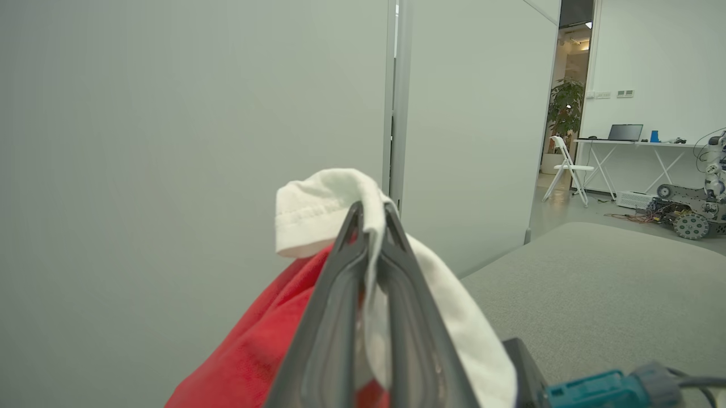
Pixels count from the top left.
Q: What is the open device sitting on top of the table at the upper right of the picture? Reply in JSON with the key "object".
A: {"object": "laptop"}
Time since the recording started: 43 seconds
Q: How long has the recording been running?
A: It has been running for 43 seconds.
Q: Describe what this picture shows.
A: A gripper holds a red and white piece of fabric in front of pale grey panels, with a white chair, a table and a wheeled robot in the room behind.
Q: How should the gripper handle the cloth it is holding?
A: Keep a gentle, steady grip
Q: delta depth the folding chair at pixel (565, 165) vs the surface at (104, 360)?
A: approx. 2.90 m
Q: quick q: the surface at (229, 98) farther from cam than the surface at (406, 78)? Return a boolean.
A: false
